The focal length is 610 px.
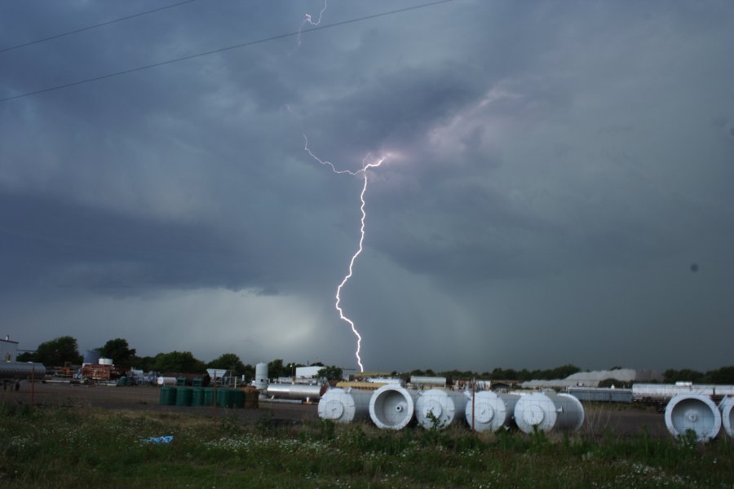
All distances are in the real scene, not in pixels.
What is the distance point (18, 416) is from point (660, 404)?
48.3m

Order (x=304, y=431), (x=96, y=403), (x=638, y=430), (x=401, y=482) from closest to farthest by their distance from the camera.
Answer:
(x=401, y=482) → (x=304, y=431) → (x=638, y=430) → (x=96, y=403)

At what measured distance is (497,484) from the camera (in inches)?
427

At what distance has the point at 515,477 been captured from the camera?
36.8 feet

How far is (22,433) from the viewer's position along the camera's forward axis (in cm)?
1609

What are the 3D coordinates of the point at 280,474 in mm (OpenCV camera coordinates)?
(-1686, 4473, 11883)

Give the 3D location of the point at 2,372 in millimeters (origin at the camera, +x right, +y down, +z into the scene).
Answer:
(-31699, 11086, 53156)

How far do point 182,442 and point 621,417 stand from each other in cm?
3313

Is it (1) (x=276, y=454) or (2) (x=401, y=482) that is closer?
(2) (x=401, y=482)

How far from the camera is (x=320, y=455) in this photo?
13125 millimetres

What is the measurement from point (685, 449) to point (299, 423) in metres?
13.8

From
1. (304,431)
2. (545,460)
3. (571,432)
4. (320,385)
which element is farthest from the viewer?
(320,385)

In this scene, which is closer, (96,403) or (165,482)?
(165,482)

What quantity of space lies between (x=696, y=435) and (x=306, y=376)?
2547 inches

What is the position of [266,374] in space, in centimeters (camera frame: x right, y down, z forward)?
(-1105, 1427, 6712)

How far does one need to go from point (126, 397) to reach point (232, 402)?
1161 centimetres

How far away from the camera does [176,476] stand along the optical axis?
39.5ft

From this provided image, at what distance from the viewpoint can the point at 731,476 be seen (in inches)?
481

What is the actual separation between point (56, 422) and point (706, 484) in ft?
56.9

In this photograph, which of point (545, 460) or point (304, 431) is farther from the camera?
point (304, 431)

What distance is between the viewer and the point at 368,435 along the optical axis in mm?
16750

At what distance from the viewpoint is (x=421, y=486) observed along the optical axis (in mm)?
10945

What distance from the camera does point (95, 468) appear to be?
12.6 meters
